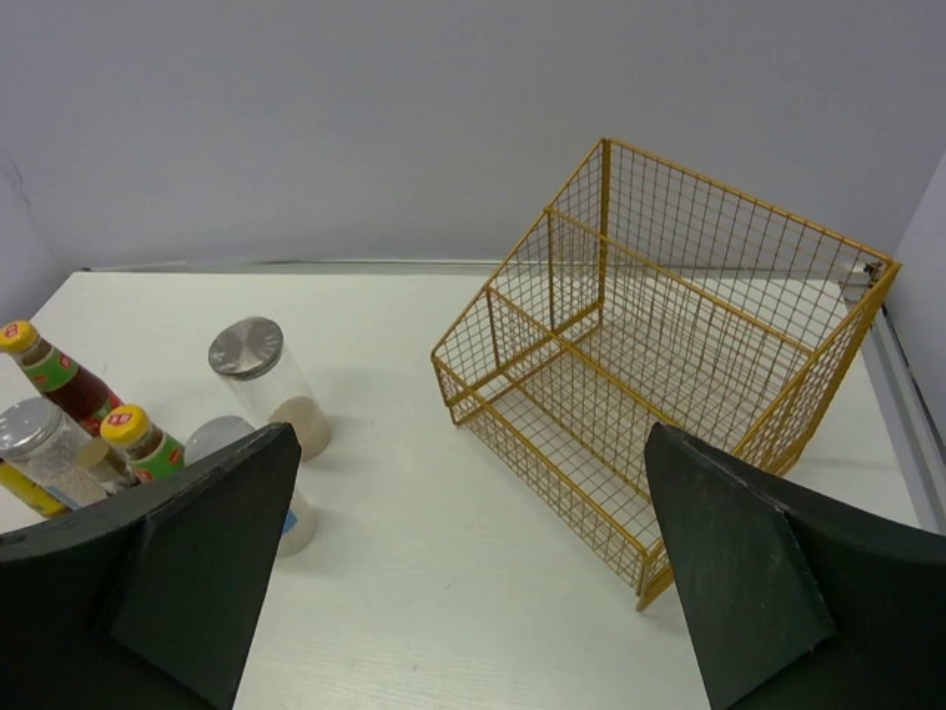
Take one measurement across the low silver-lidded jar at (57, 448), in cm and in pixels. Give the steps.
True size ~ 5.9 cm
Edges: (34, 481), (74, 425)
Size in pixels = sqrt((74 - 34)**2 + (481 - 425)**2) = 69 px
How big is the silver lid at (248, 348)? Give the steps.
True size ~ 6.7 cm
Edges: (211, 367), (281, 332)
Size in pixels = sqrt((281 - 211)**2 + (367 - 332)**2) = 78 px
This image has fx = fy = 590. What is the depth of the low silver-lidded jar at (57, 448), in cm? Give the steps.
Distance = focal length * true size / size in pixels = 590 * 5.9 / 69 = 50.4 cm
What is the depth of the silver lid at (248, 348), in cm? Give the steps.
Distance = focal length * true size / size in pixels = 590 * 6.7 / 78 = 50.7 cm
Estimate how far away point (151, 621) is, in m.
0.09
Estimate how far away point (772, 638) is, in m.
0.08
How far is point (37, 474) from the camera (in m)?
0.51
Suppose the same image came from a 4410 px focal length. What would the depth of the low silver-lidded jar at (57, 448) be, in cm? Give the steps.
Distance = focal length * true size / size in pixels = 4410 * 5.9 / 69 = 377.1 cm
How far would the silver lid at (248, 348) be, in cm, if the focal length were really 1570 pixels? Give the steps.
Distance = focal length * true size / size in pixels = 1570 * 6.7 / 78 = 134.9 cm
